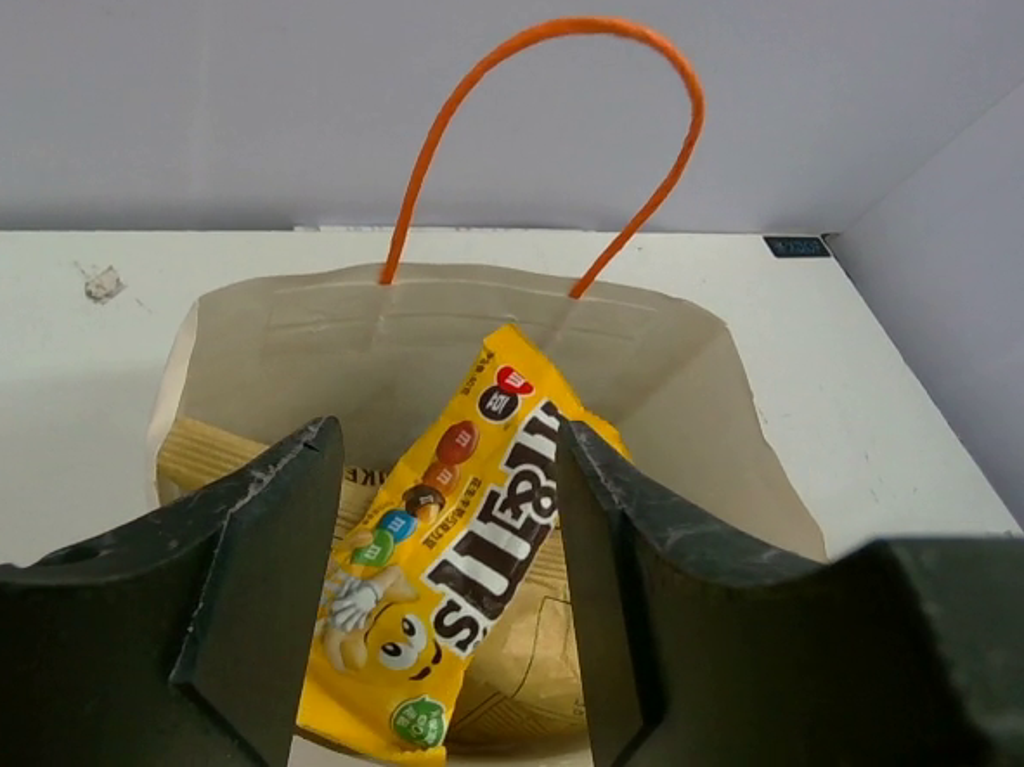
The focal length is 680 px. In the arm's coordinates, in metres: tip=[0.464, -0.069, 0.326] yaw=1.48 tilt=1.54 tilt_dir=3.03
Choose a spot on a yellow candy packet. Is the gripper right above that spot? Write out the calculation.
Yellow candy packet: at (432, 567)
Spot straight below the gripper: (377, 531)
Gap right in the image ≈ 0.016 m
Gap up in the image ≈ -0.010 m
Image right, in the arm's axes = (cos(yaw), sin(yaw)) = (cos(1.48), sin(1.48)) = (0.091, 0.996)
Image up, in the arm's axes = (-sin(yaw), cos(yaw)) = (-0.996, 0.091)
Move = gap right · image right + gap up · image up = 0.016 · (0.091, 0.996) + (-0.010) · (-0.996, 0.091) = (0.011, 0.015) m
New position = tip + move = (0.464, -0.069) + (0.011, 0.015) = (0.475, -0.054) m
Distance to move = √(0.011² + 0.015²) = 0.019 m
Lined up (within 0.02 m)? 0.019 < 0.02, so yes
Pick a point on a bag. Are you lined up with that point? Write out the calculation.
Bag: at (366, 343)
Spot straight below the gripper: (377, 531)
Gap right in the image ≈ -0.005 m
Gap up in the image ≈ 0.084 m
Image right, in the arm's axes = (cos(yaw), sin(yaw)) = (cos(1.48), sin(1.48)) = (0.091, 0.996)
Image up, in the arm's axes = (-sin(yaw), cos(yaw)) = (-0.996, 0.091)
Move = gap right · image right + gap up · image up = -0.005 · (0.091, 0.996) + 0.084 · (-0.996, 0.091) = (-0.084, 0.003) m
New position = tip + move = (0.464, -0.069) + (-0.084, 0.003) = (0.380, -0.066) m
Distance to move = √((-0.084)² + 0.003²) = 0.084 m
Lined up (within 0.02 m)? 0.084 ≥ 0.02, so no
